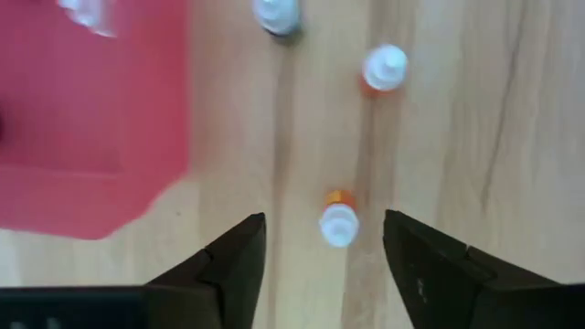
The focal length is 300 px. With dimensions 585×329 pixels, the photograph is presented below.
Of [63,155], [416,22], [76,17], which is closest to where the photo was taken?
[416,22]

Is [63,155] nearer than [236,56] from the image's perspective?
No

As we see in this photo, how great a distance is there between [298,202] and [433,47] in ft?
0.372

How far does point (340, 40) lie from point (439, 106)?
6.4 centimetres

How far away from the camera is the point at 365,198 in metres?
0.175

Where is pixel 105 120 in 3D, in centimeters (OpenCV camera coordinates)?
(-12.2, -3.0, 18.8)

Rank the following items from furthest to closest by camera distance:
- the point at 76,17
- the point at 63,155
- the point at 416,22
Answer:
1. the point at 63,155
2. the point at 76,17
3. the point at 416,22

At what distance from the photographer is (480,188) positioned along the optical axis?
16.5 centimetres

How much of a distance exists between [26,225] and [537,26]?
0.343 metres

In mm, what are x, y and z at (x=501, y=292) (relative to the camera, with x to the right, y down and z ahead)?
(37, 23, 53)

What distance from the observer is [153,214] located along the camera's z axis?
0.198m

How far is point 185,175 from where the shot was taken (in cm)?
18.8

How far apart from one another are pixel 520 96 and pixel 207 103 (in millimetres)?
172

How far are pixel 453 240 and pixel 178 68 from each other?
0.544 ft

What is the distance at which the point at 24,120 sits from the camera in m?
0.196

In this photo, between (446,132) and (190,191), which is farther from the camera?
(190,191)

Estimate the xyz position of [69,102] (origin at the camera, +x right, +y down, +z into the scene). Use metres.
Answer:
(-0.145, -0.042, 0.189)

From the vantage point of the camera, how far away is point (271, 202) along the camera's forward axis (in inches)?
7.27

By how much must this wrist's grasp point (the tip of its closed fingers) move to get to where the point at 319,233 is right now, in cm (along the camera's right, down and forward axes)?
(0.5, 2.2, 7.5)

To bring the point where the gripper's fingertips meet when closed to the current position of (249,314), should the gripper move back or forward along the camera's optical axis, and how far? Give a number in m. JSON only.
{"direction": "back", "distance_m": 0.027}

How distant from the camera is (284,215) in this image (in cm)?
18.5

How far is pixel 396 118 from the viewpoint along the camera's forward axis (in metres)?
0.163

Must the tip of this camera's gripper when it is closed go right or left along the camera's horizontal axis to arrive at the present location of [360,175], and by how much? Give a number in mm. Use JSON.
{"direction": "right", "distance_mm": 28}

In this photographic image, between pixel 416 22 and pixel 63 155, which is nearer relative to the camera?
pixel 416 22

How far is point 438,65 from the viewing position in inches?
6.11

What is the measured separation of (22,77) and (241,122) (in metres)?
0.148

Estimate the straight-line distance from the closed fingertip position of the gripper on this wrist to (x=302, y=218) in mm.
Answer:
76
